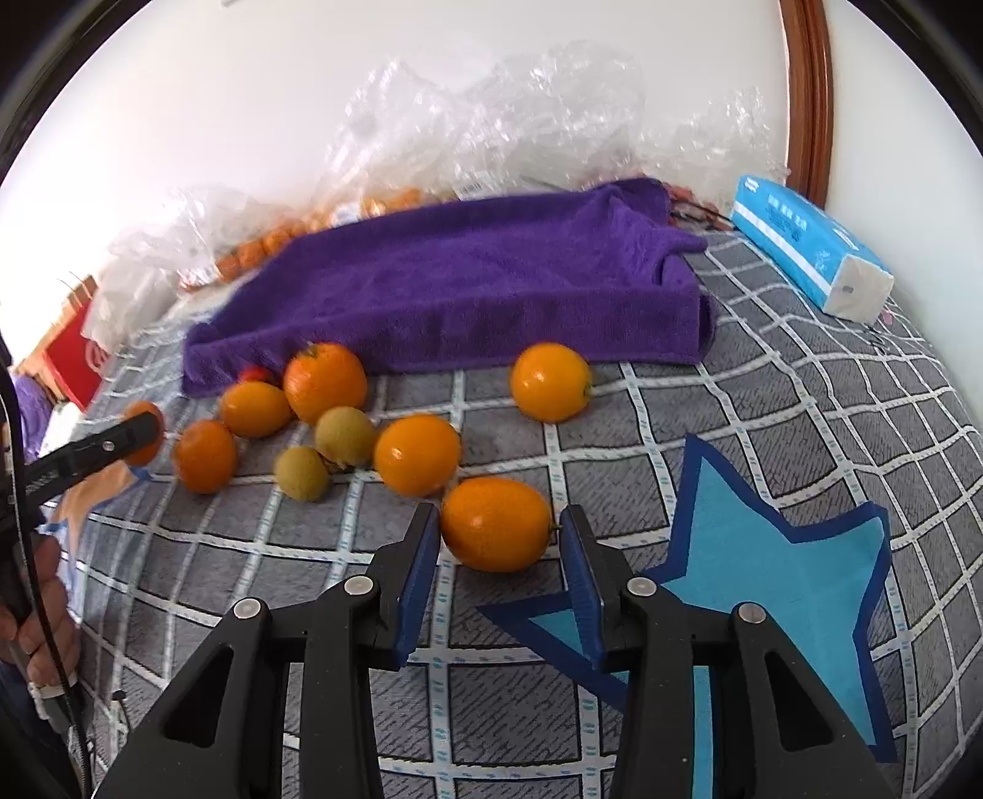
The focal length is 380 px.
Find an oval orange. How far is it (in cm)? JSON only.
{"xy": [496, 523], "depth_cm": 10.5}
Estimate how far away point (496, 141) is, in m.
0.311
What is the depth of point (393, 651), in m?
0.062
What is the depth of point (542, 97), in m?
0.267
